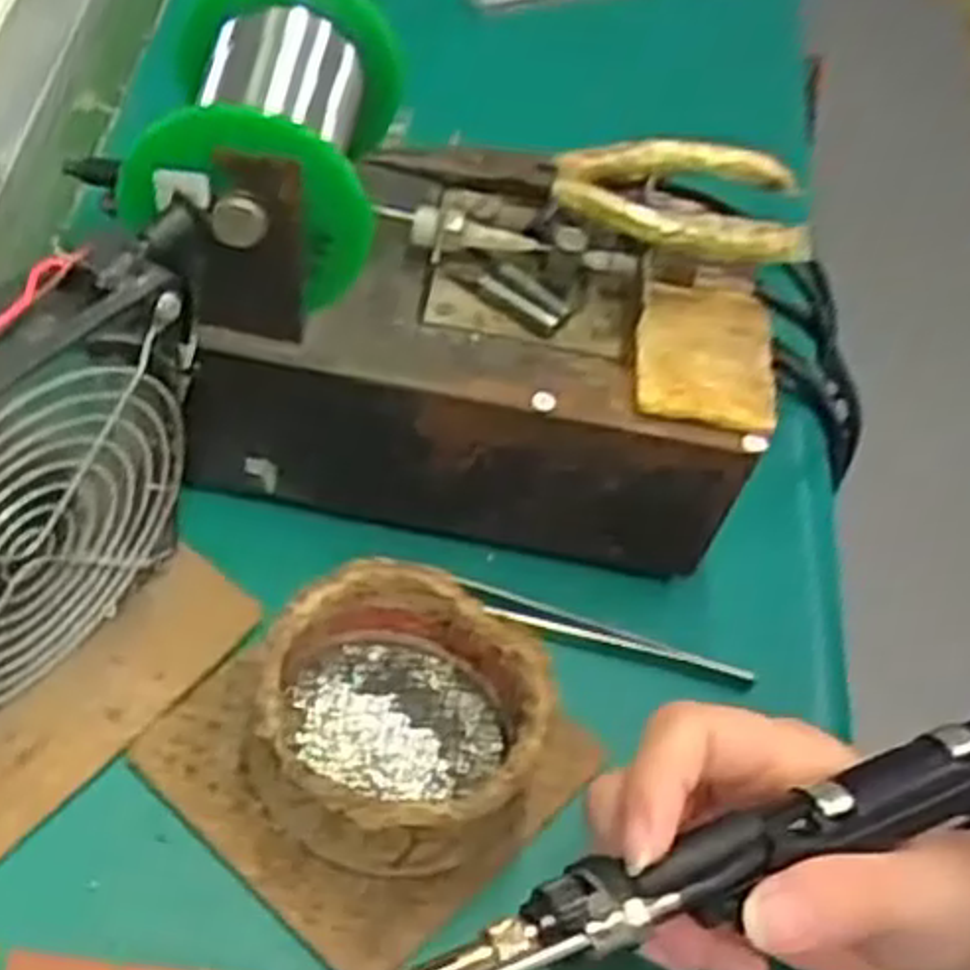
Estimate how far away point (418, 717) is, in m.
0.351
